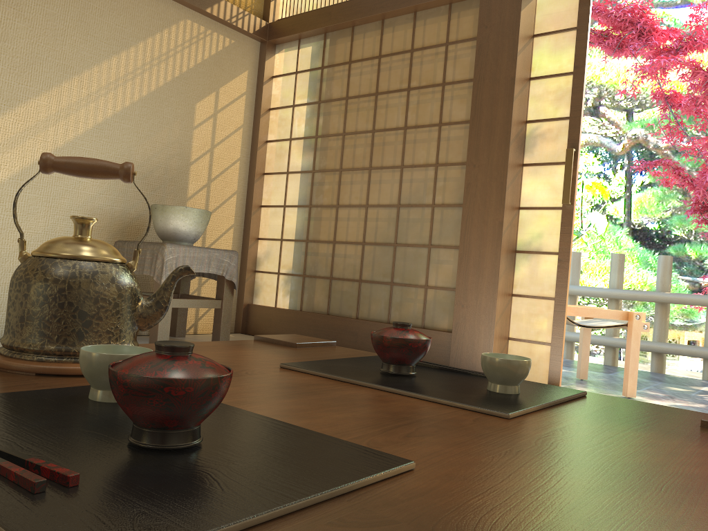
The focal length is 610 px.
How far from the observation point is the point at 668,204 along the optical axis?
852 centimetres

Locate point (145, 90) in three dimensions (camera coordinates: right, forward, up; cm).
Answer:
(-135, 396, 113)

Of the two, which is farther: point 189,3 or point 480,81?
point 189,3

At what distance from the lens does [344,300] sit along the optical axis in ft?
13.6

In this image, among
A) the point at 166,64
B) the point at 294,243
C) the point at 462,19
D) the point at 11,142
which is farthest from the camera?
the point at 294,243

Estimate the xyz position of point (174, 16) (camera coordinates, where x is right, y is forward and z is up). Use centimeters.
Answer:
(-120, 409, 166)

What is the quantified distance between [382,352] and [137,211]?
11.0 ft

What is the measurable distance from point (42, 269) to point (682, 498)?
77 centimetres

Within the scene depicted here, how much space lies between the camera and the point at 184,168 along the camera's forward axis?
4229mm

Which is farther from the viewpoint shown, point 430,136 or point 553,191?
point 430,136

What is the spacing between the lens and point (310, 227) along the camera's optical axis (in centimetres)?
437

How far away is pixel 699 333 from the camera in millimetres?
8273

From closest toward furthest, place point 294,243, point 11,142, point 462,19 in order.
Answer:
point 11,142, point 462,19, point 294,243

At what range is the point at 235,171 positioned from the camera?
4.58 meters

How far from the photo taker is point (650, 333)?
853cm

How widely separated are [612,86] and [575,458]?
9.42 m

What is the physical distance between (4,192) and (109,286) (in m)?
2.98

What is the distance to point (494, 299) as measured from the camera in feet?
11.0

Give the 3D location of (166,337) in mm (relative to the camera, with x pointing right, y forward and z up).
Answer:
(-1048, 3423, -399)

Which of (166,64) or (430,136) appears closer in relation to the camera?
(430,136)

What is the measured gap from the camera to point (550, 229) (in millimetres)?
3405

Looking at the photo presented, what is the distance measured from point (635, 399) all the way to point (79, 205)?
3589 mm

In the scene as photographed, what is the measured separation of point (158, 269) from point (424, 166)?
5.57 feet
